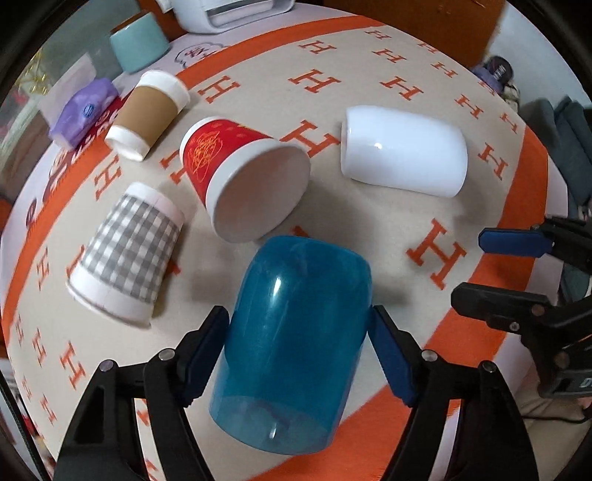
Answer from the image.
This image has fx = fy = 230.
**Let me know how far beyond point (107,293) point (427,340) sits along the viewing direction. (Unit: m)**
Taking point (107,293) as the reference, point (427,340) is farther away by 0.044m.

**How far is point (141,332) from me, looking through this camera? (Unit: m)**
Judging by eye, point (141,332) is 0.145m from the camera.

**Depth reading at point (357,261)? (Unit: m)**
The estimated depth of point (357,261) from the camera is 0.105m.

